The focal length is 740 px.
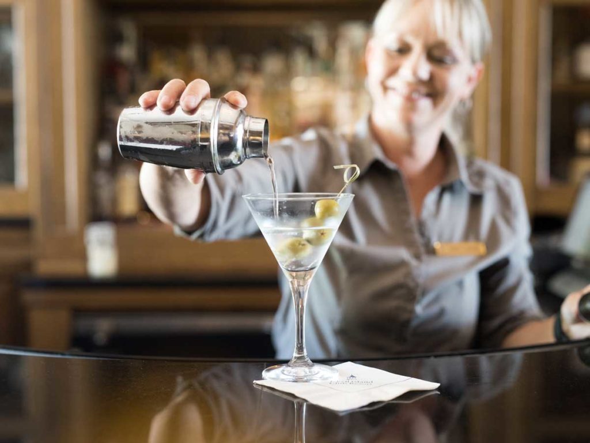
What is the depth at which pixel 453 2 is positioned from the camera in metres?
1.53

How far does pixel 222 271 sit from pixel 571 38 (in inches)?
64.1

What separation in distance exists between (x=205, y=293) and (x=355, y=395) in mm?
1924

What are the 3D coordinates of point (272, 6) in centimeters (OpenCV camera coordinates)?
(-9, -87, 299)

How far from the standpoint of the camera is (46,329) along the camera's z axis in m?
2.71

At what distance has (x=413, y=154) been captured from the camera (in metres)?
1.62

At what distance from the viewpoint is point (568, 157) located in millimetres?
2900

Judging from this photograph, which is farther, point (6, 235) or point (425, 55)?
point (6, 235)

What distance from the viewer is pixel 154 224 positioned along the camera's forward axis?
9.79ft

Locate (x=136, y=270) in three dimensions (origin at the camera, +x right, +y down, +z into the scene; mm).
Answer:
(-609, 187, 2844)

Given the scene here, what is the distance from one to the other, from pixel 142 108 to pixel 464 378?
553 mm

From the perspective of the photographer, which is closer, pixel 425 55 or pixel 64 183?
pixel 425 55

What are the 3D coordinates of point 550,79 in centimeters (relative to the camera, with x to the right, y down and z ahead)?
(98, -54, 283)

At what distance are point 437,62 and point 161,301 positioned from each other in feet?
5.05

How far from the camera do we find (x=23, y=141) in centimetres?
280

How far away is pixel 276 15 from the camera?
3.07m

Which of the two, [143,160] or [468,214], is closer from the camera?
[143,160]

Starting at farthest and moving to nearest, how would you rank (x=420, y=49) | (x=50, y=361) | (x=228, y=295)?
(x=228, y=295) → (x=420, y=49) → (x=50, y=361)

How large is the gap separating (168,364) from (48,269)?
196cm

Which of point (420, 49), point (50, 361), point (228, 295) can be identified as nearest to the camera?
point (50, 361)

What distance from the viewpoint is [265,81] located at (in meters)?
3.08

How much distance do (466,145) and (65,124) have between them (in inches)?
59.5

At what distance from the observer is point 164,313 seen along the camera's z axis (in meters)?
2.73
